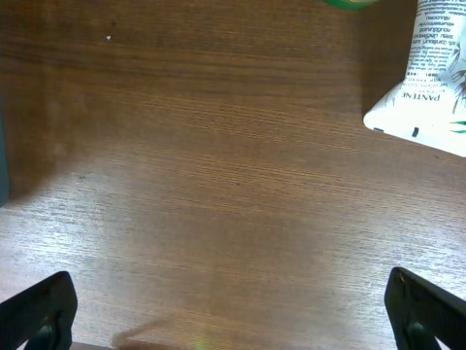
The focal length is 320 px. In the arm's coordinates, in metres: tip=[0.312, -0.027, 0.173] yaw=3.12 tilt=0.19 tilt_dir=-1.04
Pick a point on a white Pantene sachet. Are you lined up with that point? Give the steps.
White Pantene sachet: at (424, 112)
Where the gripper would land: (253, 153)
Gap right in the picture ≈ 0.112 m
Gap up in the picture ≈ 0.041 m
Picture right, in the arm's axes = (cos(yaw), sin(yaw)) = (cos(3.12), sin(3.12)) = (-1.000, 0.022)
Picture up, in the arm's axes = (-sin(yaw), cos(yaw)) = (-0.022, -1.000)
Move = gap right · picture right + gap up · picture up = 0.112 · (-1.000, 0.022) + 0.041 · (-0.022, -1.000) = (-0.113, -0.039) m
Target = tip + move = (0.312, -0.027) + (-0.113, -0.039) = (0.199, -0.066) m
Length of the move = √((-0.113)² + (-0.039)²) = 0.120 m
Lined up (within 0.02 m)? 0.120 ≥ 0.02, so no
